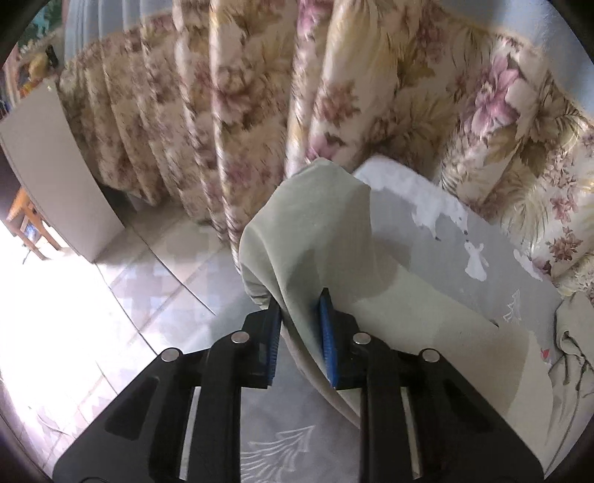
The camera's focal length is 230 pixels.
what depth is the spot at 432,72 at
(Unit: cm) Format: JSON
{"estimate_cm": 23.4}
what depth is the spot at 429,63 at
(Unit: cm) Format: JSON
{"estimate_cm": 22.1}
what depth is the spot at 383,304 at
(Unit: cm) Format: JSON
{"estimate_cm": 15.7}
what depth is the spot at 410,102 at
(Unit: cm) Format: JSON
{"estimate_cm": 28.4}
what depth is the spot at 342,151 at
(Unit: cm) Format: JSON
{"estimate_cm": 28.5}
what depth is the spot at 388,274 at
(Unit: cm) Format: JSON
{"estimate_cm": 17.2}
